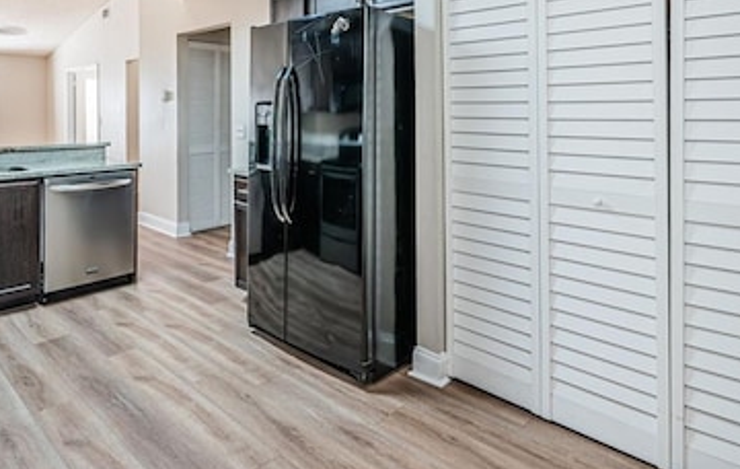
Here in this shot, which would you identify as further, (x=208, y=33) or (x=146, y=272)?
(x=208, y=33)

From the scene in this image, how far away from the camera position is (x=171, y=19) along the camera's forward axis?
5.41 metres

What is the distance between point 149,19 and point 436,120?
180 inches

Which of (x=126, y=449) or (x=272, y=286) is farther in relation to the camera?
(x=272, y=286)

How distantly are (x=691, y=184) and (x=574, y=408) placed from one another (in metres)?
1.00

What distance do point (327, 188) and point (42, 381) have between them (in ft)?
5.41

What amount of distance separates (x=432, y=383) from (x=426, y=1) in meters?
1.83

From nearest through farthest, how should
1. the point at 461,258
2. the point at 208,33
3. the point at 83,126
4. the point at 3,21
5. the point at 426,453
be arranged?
1. the point at 426,453
2. the point at 461,258
3. the point at 208,33
4. the point at 3,21
5. the point at 83,126

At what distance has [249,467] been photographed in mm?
2102

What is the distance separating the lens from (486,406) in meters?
2.62

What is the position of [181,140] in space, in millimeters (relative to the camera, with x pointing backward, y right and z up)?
(-5586, -1989, 992)

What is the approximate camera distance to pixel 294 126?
9.12 ft

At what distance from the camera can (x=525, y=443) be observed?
2355mm

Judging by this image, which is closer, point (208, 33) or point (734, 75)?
point (734, 75)

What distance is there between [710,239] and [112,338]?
2920mm

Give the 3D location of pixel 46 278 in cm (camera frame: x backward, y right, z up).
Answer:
(-355, -215, -28)

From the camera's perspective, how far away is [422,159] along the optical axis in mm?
2714

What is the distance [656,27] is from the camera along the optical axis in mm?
1986

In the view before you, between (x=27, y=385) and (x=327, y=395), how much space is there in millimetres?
1411

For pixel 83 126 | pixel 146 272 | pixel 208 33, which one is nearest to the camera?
pixel 146 272

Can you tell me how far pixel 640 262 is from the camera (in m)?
2.16

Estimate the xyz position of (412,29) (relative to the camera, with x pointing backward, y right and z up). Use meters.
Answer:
(-2.71, 0.21, 1.04)

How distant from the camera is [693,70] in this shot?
1.94 metres
